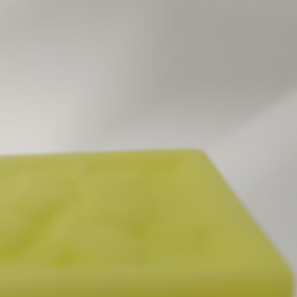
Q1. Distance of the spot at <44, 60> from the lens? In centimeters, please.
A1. 21.5 centimetres

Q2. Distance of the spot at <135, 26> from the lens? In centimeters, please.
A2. 21.5 centimetres

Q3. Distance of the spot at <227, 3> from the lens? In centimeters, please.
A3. 21.6 centimetres

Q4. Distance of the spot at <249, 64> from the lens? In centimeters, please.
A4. 22.4 centimetres

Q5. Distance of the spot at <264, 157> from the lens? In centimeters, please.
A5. 23.7 centimetres

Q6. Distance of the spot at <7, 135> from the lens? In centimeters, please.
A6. 22.3 centimetres

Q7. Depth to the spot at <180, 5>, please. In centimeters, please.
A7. 21.4 centimetres

